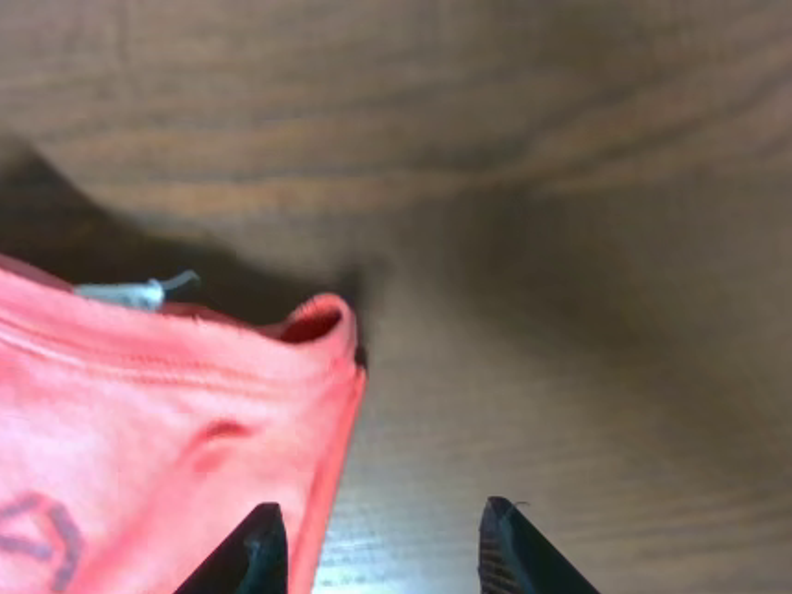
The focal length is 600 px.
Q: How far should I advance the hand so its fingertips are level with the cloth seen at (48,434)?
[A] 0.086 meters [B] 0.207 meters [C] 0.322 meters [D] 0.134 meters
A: [A]
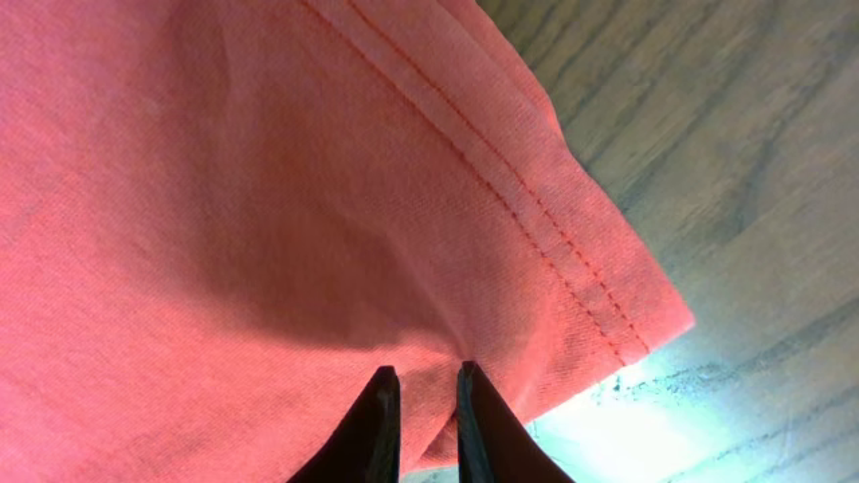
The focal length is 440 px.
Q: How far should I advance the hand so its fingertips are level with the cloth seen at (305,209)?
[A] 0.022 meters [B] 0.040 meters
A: [A]
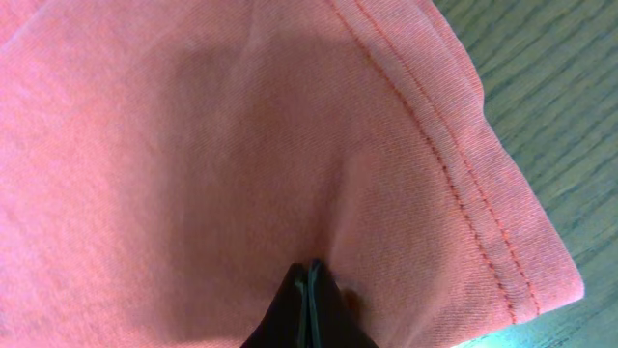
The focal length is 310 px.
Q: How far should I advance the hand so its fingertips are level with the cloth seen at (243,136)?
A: 0.018 meters
